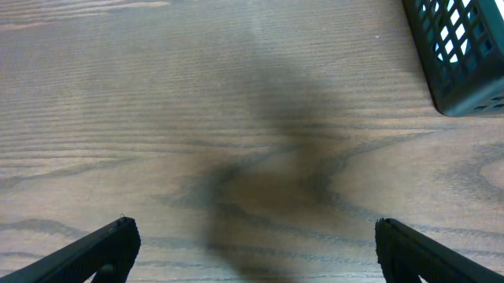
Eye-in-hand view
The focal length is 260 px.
Depth aside, aligning with the black basket @ (x=457, y=26) needs a move of 14.0 cm right and 6.7 cm up.
Measured along the approach axis, the fingertips are short of the black basket @ (x=457, y=26) by 12.1 cm.
